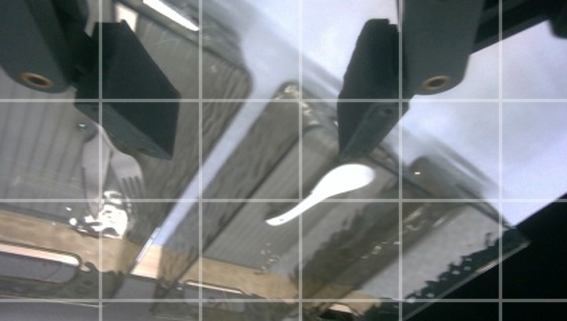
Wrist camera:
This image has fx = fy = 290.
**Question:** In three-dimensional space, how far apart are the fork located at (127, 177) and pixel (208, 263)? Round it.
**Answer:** 16 centimeters

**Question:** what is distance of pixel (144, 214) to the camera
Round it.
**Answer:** 27 centimeters

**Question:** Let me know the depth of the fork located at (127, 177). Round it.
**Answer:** 27 centimeters

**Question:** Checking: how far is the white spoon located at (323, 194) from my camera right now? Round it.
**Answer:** 31 centimeters

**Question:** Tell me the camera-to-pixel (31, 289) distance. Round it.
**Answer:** 25 centimeters

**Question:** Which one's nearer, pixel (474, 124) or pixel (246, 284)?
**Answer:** pixel (474, 124)

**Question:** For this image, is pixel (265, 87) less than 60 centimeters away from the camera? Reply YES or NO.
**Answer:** YES

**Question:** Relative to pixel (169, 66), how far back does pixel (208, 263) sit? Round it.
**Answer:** 15 centimeters

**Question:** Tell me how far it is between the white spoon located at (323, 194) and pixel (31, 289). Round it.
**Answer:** 28 centimeters

